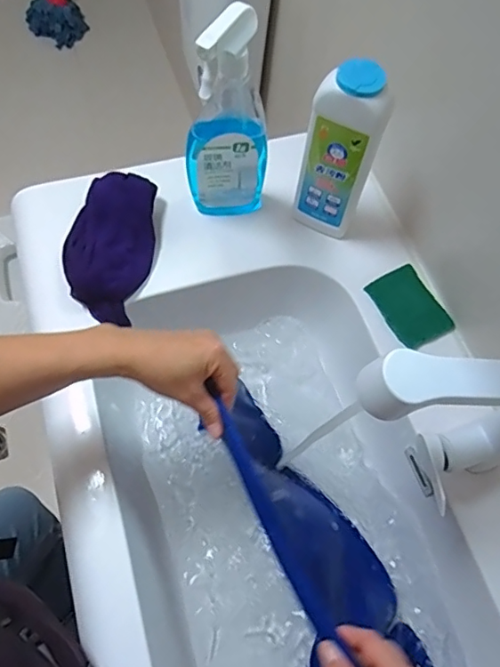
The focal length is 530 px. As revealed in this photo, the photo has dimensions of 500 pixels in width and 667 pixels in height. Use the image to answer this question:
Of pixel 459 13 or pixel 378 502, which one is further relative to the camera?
pixel 459 13

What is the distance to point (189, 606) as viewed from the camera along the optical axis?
1.916ft

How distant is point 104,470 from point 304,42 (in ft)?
2.372

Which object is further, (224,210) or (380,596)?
(224,210)

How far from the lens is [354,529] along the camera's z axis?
0.633 meters

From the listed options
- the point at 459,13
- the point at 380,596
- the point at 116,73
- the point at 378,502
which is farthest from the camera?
the point at 116,73

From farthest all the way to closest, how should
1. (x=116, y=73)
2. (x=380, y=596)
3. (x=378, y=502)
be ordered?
(x=116, y=73) > (x=378, y=502) > (x=380, y=596)

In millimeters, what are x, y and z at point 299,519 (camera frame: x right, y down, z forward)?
(53, 200, 566)

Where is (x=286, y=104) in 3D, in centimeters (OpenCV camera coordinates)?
(6.3, -39.9, 91.7)

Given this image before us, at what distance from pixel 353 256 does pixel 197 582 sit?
1.419ft

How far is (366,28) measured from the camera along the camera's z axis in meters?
0.773

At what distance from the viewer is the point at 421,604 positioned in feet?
1.972

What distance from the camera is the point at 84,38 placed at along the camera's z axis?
2030 millimetres

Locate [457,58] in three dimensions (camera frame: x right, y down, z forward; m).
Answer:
(0.289, -0.383, 0.733)

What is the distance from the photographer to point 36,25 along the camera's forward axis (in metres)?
1.977

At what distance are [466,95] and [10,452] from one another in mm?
1300

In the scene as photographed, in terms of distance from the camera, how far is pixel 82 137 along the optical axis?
7.138ft

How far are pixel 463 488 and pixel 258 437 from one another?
0.796ft

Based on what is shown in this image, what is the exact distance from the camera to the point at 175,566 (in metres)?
0.603

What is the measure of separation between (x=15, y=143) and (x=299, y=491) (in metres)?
2.038

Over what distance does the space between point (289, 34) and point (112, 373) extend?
2.292 feet

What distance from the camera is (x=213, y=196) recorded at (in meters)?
0.669

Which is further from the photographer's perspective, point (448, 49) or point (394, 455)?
point (448, 49)
